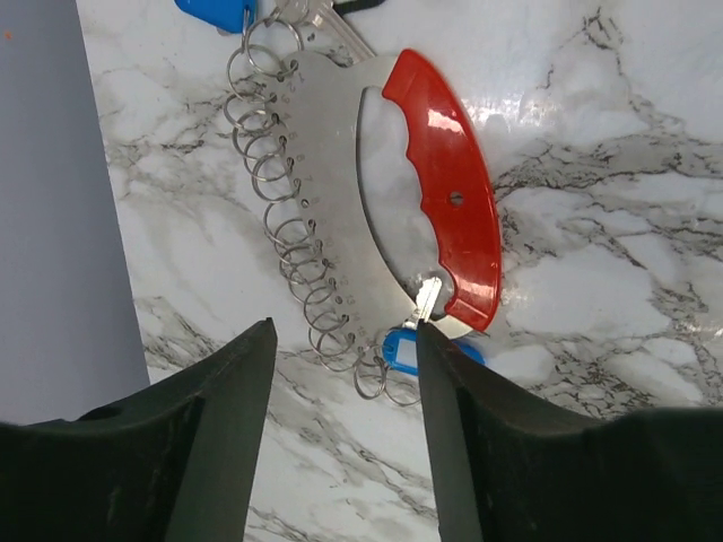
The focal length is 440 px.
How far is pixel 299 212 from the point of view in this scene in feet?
0.71

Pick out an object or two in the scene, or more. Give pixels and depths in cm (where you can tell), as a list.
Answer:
- blue-headed key (398, 348): 21.1 cm
- keyring (446, 204)

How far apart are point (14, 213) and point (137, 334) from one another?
0.12 meters

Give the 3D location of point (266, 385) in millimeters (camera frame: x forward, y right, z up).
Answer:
(137, -31, -34)

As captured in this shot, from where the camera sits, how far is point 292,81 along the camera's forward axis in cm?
19.0

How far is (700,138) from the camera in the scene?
141 millimetres

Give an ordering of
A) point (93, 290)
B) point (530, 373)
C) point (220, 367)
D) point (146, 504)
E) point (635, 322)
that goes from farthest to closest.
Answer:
point (93, 290) → point (530, 373) → point (635, 322) → point (220, 367) → point (146, 504)

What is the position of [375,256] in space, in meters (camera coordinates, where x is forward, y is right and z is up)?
(0.204, 0.005, 0.009)

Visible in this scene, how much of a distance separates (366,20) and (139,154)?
152 mm

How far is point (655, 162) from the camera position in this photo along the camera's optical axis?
0.15 meters

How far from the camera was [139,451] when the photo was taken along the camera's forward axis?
61 millimetres

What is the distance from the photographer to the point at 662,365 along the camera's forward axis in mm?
171

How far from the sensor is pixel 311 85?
0.19 metres

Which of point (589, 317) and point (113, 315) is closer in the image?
point (589, 317)

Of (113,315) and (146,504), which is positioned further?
(113,315)

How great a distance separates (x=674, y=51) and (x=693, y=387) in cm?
12.2

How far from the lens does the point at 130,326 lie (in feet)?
1.09

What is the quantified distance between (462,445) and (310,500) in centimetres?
25.1
